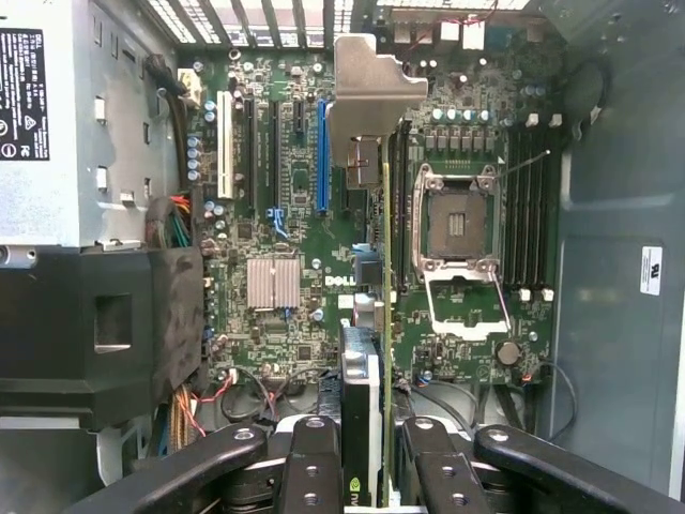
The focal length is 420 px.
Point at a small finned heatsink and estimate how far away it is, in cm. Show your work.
Pixel: (273, 283)
Endpoints: (246, 283), (299, 283)
Apparent size = 299 − 246 = 53 px
Physical size ≈ 4.4 cm
Depth = focal length × physical size / apparent size = 420 × 4.4 / 53 = 34.9 cm
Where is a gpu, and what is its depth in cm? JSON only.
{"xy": [363, 395], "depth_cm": 12.0}
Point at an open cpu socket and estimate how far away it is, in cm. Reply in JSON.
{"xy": [459, 226], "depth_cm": 36.4}
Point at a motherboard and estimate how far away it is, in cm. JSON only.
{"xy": [310, 343], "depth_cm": 36.9}
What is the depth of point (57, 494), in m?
0.286
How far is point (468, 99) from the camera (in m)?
0.356
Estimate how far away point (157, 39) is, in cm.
30.9
